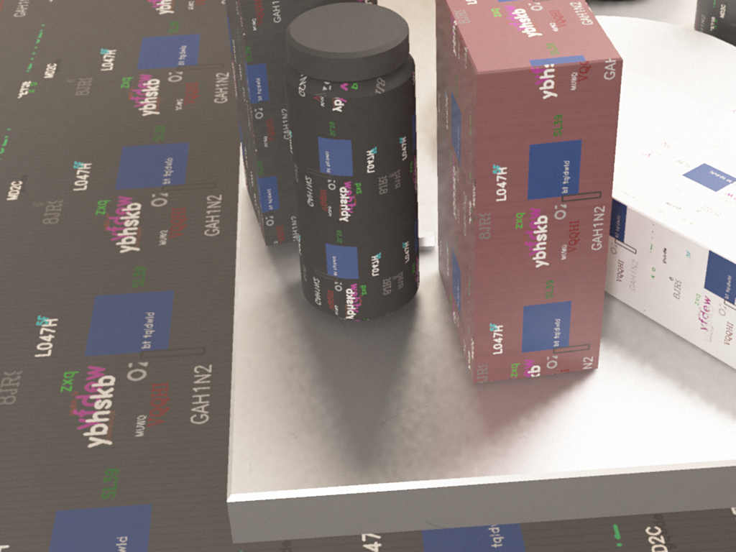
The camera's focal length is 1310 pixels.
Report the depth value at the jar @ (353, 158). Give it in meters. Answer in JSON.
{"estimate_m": 0.594}
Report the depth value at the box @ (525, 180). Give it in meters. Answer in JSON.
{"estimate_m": 0.551}
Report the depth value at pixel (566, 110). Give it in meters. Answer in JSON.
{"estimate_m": 0.534}
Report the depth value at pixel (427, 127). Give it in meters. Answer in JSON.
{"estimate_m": 0.810}
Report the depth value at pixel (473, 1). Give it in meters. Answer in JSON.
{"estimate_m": 0.573}
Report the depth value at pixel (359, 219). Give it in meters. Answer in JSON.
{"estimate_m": 0.613}
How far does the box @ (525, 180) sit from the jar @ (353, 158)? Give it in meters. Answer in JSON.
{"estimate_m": 0.085}
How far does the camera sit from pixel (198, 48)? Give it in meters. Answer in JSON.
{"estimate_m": 2.301}
